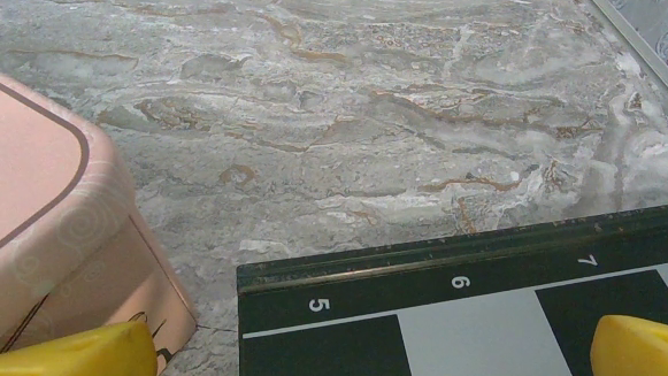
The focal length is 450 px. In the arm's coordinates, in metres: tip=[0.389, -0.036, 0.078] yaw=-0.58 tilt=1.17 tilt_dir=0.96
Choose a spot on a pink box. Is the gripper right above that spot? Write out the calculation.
Pink box: pixel (85, 266)
Spot straight below the gripper: (369, 372)
Error right in the image ≈ -0.062 m
Error up in the image ≈ 0.012 m
Image right, in the arm's axes = (cos(yaw), sin(yaw)) = (cos(-0.58), sin(-0.58)) = (0.836, -0.548)
Image up, in the arm's axes = (-sin(yaw), cos(yaw)) = (0.548, 0.836)
Move = error right × image right + error up × image up = -0.062 × (0.836, -0.548) + 0.012 × (0.548, 0.836) = (-0.045, 0.044) m
Target = tip + move = (0.389, -0.036) + (-0.045, 0.044) = (0.344, 0.008) m
Distance to move = √((-0.045)² + 0.044²) = 0.063 m
Lined up (within 0.02 m)? 0.063 ≥ 0.02, so no
